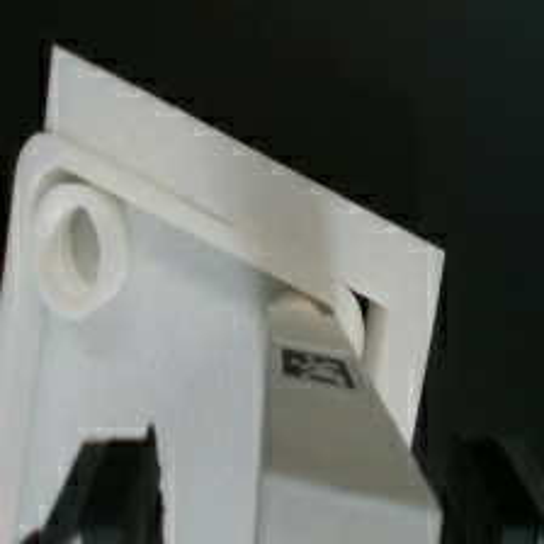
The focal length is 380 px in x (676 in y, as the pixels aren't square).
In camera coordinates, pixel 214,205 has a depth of 0.17 meters.
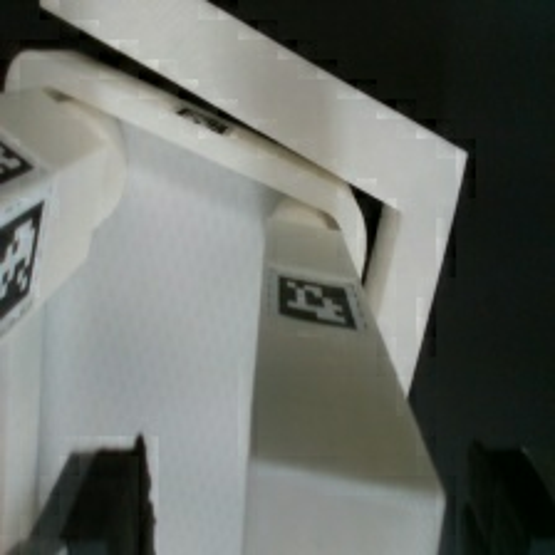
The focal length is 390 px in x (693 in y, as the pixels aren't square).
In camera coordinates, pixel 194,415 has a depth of 0.20 meters.
